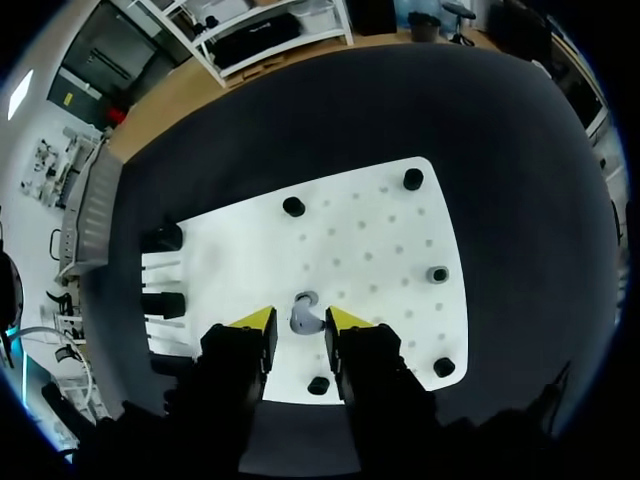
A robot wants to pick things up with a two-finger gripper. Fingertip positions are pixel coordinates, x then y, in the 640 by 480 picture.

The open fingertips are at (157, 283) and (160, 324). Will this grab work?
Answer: Yes

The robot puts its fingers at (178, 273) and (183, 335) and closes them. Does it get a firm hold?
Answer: Yes

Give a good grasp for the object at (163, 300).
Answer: [[166, 280], [170, 326]]

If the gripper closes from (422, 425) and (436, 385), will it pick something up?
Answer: No

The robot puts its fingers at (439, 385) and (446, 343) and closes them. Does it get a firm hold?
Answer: Yes

